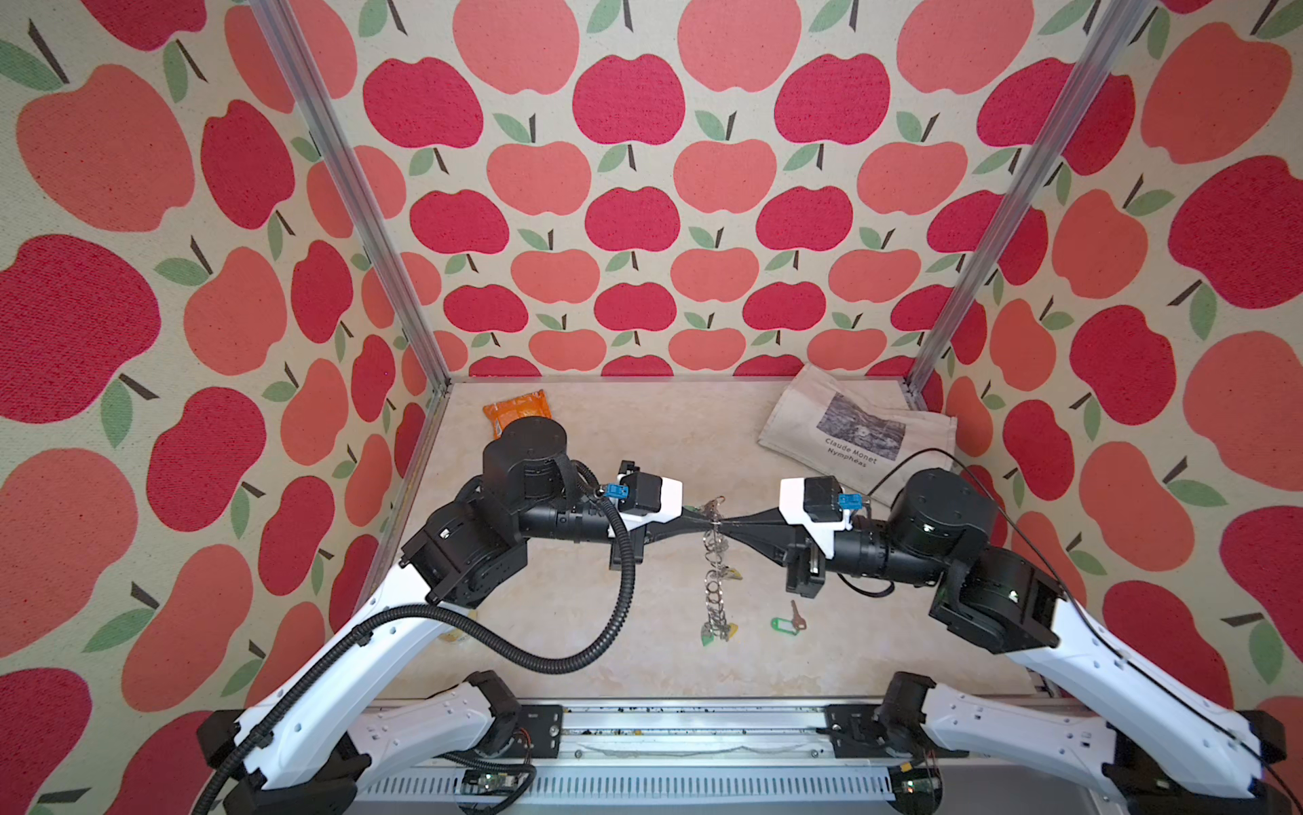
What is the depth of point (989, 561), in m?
0.44
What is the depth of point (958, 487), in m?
0.41
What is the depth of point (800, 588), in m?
0.48
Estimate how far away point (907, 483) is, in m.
0.42
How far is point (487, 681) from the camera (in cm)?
68.0
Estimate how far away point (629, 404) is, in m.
1.20
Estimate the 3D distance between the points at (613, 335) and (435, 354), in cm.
44.9
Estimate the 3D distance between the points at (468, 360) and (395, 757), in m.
0.91
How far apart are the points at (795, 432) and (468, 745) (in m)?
0.79
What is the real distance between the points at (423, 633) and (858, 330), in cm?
108.8
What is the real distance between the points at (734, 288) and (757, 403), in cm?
27.5
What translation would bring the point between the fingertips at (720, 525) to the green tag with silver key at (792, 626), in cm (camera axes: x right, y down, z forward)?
17.0, 24.0, 33.5
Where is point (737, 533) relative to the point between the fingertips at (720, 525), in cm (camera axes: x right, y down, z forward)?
1.7, 0.8, -0.2
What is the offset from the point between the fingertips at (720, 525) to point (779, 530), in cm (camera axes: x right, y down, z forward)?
5.1, -0.3, -4.0
